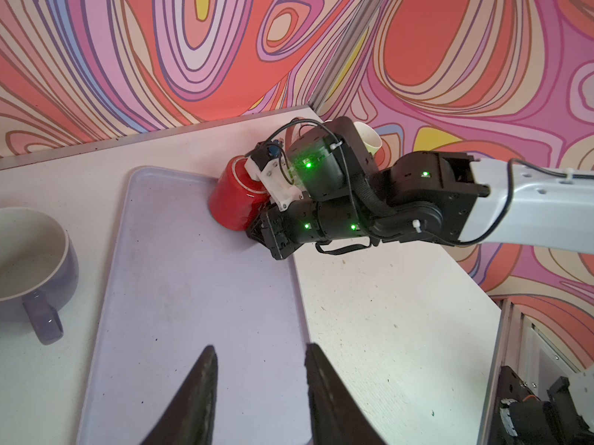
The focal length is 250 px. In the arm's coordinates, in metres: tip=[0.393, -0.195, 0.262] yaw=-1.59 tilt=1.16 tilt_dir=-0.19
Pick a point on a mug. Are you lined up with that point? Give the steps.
Mug: pixel (6, 266)
Spot straight below the gripper: (178, 406)
Error right in the image ≈ -0.206 m
Error up in the image ≈ 0.115 m
Image right, in the arm's axes = (cos(yaw), sin(yaw)) = (cos(-1.59), sin(-1.59)) = (-0.019, -1.000)
Image up, in the arm's axes = (-sin(yaw), cos(yaw)) = (1.000, -0.019)
Move = error right × image right + error up × image up = -0.206 × (-0.019, -1.000) + 0.115 × (1.000, -0.019) = (0.119, 0.204) m
Goal = tip + move = (0.393, -0.195) + (0.119, 0.204) = (0.512, 0.009) m
Distance to move = √(0.119² + 0.204²) = 0.236 m
Lined up (within 0.02 m)? 0.236 ≥ 0.02, so no
